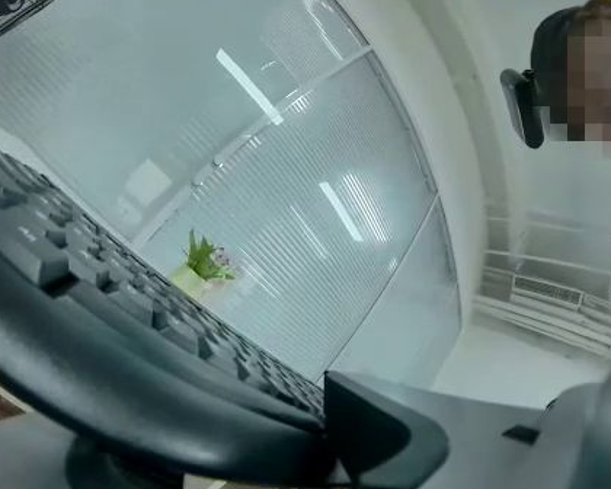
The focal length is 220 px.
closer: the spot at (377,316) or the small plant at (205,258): the small plant at (205,258)
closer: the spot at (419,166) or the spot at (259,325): the spot at (259,325)
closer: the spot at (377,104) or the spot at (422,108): the spot at (377,104)
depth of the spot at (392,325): 4.6ft
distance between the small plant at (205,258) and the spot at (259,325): 1.6ft
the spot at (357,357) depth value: 4.0ft
